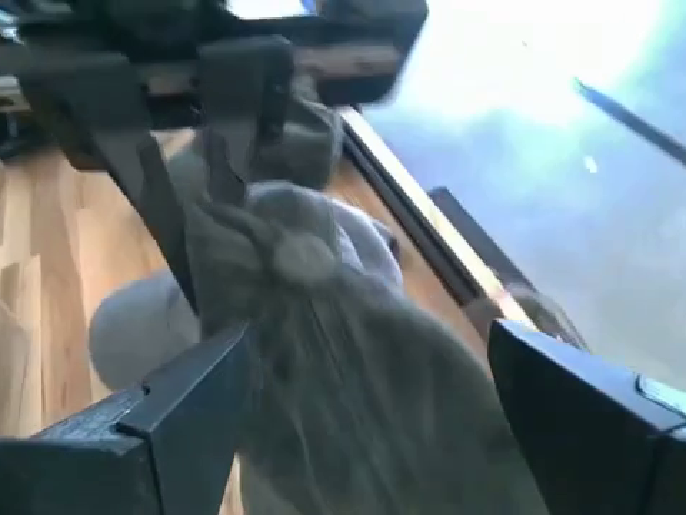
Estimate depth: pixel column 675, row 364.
Looks like 124.9 centimetres.
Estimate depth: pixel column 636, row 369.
Looks like 125.5 centimetres.
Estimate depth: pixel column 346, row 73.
Looks like 17.7 centimetres.
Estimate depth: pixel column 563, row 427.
Looks like 7.9 centimetres.
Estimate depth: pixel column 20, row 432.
Looks like 38.2 centimetres.
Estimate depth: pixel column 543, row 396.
Looks like 8.4 centimetres.
